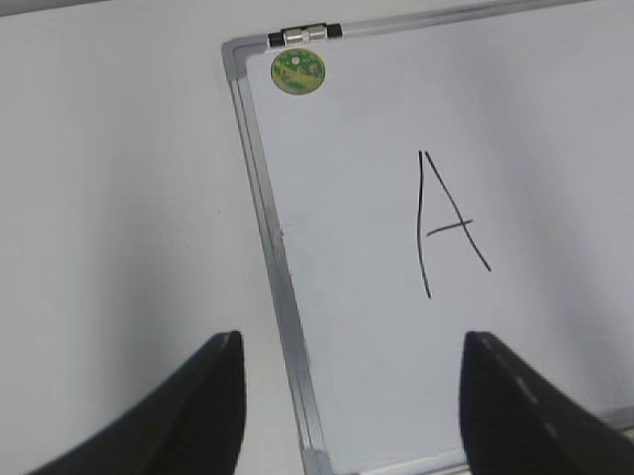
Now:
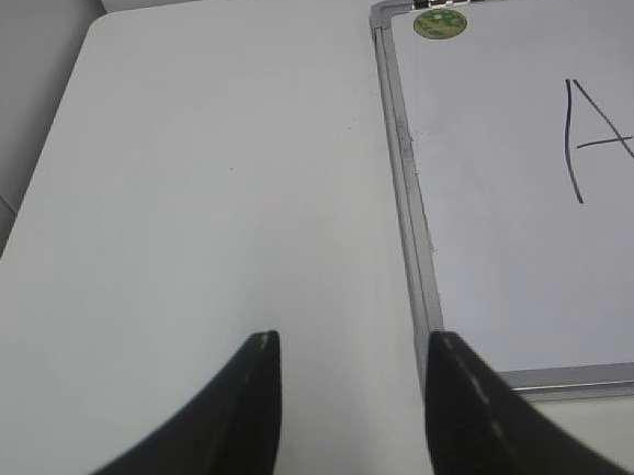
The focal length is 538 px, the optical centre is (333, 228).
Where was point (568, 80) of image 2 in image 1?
[421, 152]
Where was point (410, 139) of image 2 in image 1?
[281, 233]
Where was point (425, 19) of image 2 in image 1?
[282, 64]
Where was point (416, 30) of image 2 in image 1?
[274, 80]
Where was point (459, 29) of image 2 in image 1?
[317, 79]
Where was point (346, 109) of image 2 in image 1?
[212, 191]
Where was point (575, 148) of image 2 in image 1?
[425, 236]
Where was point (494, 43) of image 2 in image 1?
[352, 100]
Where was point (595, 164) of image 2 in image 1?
[441, 253]
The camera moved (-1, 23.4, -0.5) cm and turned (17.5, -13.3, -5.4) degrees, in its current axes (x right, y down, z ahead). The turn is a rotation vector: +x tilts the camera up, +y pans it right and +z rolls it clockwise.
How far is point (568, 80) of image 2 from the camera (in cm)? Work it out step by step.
Same point in image 1: (421, 152)
Lens distortion: small
Without the rotation = (421, 152) rotated by (-17.5, 13.3, 5.4) degrees = (558, 334)
Disparity in y = 334 − 80 = 254 px
Pixels from centre = 334 − 228 = 106 px
Depth = (focal length × move down − pixels from centre × move ahead) / disparity = (538 × 23.4 − 106 × (-0.5)) / 254 = (12589.2 − (-53)) / 254 = 12642.2 / 254 = 49.8 cm
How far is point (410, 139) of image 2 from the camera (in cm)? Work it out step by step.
Same point in image 1: (281, 233)
Lens distortion: small
Without the rotation = (281, 233) rotated by (-17.5, 13.3, 5.4) degrees = (399, 405)
Disparity in y = 405 − 139 = 266 px
Pixels from centre = 405 − 228 = 177 px
Depth = (focal length × move down − pixels from centre × move ahead) / disparity = (538 × 23.4 − 177 × (-0.5)) / 266 = (12589.2 − (-88.5)) / 266 = 12677.7 / 266 = 47.7 cm
